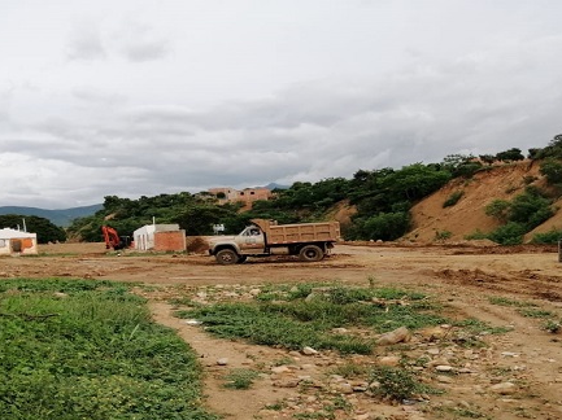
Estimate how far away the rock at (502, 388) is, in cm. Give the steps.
Opposite edges: (489, 389), (517, 387)
True span: about 32.1 cm
Span in pixels = sqrt((517 - 489)^2 + (389 - 387)^2) = 28 px
Focal length: about 570 px
Depth = focal length * true span / span in pixels = 570 * 32.1 / 28 = 653.5 cm
